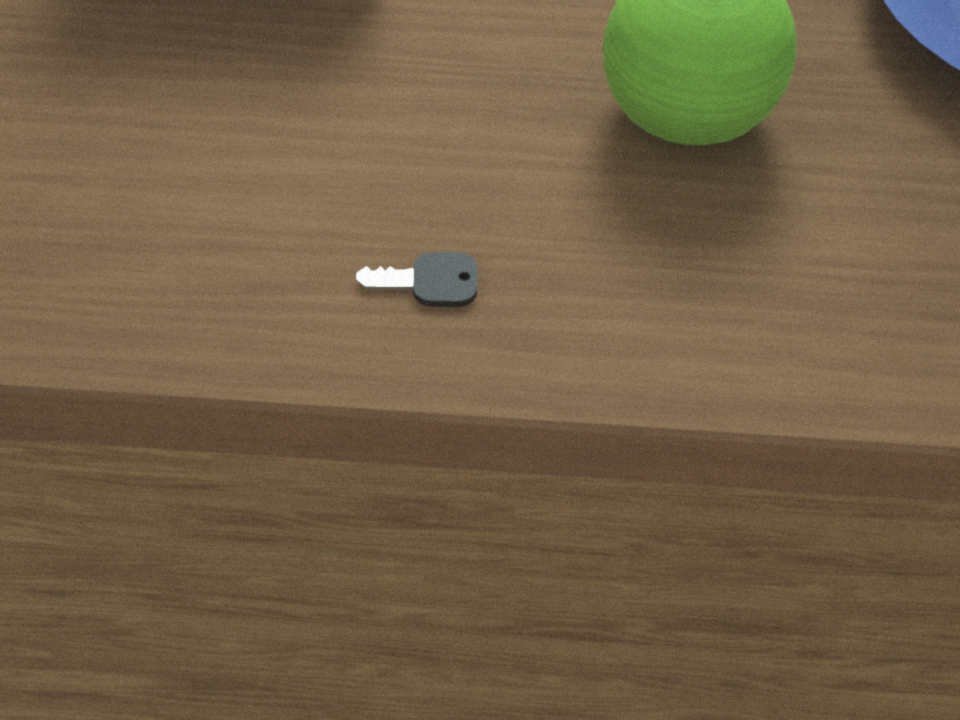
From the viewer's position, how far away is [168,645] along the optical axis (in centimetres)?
122.7

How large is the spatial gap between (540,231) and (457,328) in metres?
0.05

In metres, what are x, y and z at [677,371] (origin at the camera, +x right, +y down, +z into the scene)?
(0.063, 0.004, 0.428)

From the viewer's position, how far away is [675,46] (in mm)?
446

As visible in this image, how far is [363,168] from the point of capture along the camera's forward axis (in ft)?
1.58

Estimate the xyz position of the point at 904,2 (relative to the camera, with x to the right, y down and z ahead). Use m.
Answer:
(0.165, -0.139, 0.519)

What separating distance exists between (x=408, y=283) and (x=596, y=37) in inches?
5.88

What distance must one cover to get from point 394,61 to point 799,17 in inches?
6.49

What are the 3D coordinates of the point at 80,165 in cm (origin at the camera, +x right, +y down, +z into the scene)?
(-14.3, -7.0, 47.8)

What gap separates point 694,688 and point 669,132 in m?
0.85

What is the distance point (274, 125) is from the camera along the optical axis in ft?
1.62

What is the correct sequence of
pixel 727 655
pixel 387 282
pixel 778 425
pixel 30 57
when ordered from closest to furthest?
pixel 778 425 < pixel 387 282 < pixel 30 57 < pixel 727 655

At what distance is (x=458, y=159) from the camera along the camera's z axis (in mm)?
485

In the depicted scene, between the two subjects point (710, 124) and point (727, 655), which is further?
point (727, 655)

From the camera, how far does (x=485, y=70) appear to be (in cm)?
51.5

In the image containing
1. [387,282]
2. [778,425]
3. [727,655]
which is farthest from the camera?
[727,655]

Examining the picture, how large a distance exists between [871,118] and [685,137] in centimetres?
8.4

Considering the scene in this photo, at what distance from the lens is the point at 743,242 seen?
1.519ft

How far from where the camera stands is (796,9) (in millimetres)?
542

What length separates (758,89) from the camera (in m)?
0.45

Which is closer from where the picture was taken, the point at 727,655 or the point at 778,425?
the point at 778,425

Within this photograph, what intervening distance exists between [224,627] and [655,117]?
35.25 inches
